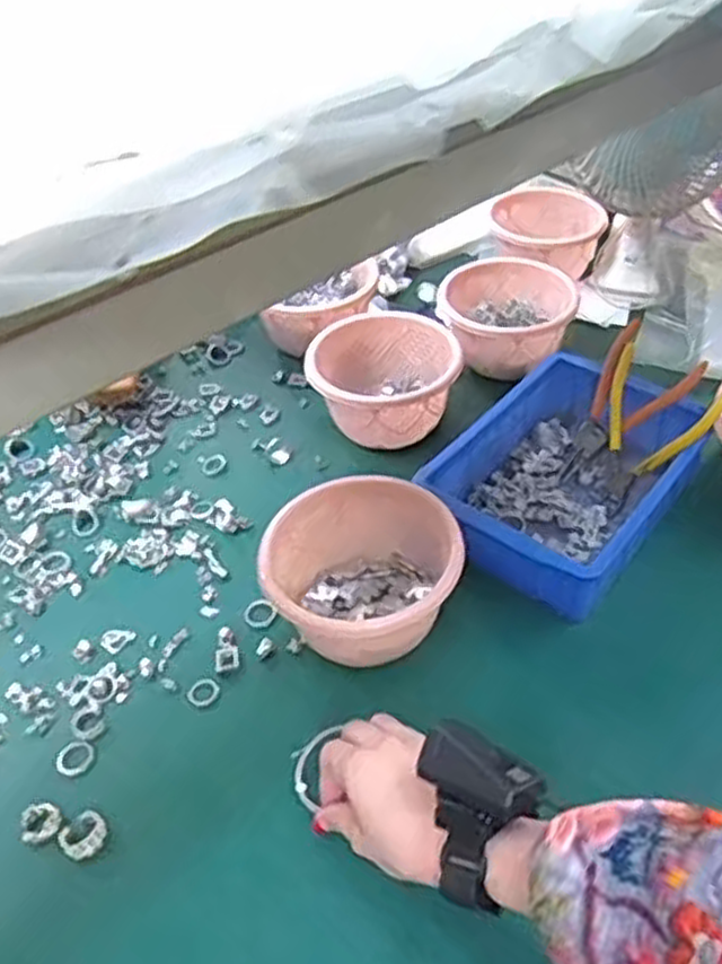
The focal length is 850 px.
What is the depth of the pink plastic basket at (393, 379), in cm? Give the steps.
Endpoints: (302, 366), (463, 365)
Physical size ≈ 16.5 cm
Apparent size = √((463 − 302)² + (366 − 365)²) = 161 px
Depth = focal length × physical size / apparent size = 850 × 16.5 / 161 = 87.1 cm
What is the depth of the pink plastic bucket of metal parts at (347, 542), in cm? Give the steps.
Endpoints: (256, 572), (463, 572)
Physical size ≈ 16.2 cm
Apparent size = 463 − 256 = 207 px
Depth = focal length × physical size / apparent size = 850 × 16.2 / 207 = 66.5 cm
